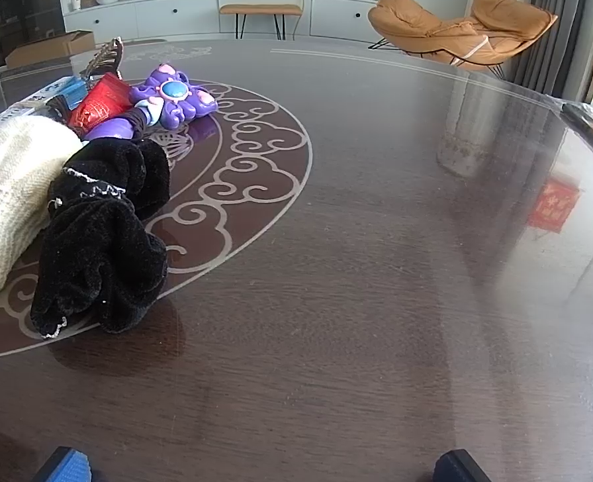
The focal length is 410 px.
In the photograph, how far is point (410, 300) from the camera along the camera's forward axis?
0.157 meters

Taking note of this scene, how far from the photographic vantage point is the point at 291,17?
96.92 inches

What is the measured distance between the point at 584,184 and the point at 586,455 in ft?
0.836

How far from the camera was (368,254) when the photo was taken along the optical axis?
17.6 cm

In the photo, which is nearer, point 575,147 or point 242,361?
point 242,361

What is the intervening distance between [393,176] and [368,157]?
0.024 meters

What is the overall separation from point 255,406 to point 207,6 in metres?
2.939

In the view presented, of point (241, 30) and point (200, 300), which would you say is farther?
point (241, 30)

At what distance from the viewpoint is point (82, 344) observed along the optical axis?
5.10 inches

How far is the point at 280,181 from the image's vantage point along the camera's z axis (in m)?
0.217

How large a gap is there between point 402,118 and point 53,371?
29.4 centimetres

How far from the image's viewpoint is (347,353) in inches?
5.32

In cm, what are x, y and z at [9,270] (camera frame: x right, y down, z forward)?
(-12.7, 0.6, 14.9)

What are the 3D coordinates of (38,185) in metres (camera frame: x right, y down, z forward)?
(-0.111, -0.031, 0.153)

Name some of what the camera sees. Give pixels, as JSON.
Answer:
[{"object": "dark glass-topped table", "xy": [385, 277]}]

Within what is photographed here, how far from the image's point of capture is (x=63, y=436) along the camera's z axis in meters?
0.101

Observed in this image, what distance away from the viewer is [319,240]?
18.0cm

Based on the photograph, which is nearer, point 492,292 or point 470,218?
point 492,292
